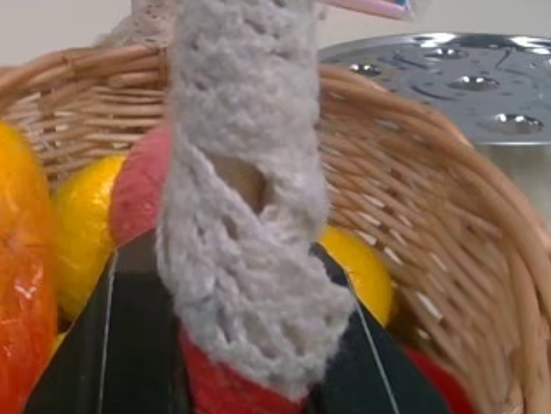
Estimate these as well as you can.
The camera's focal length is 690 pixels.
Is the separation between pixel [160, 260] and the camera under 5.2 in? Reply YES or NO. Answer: YES
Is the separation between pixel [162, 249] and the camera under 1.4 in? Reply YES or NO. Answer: NO
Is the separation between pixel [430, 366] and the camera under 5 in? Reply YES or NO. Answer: NO
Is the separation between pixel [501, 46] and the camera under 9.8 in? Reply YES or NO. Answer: NO
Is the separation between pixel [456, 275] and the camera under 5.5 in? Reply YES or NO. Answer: NO
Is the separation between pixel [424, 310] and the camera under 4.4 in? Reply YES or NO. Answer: NO
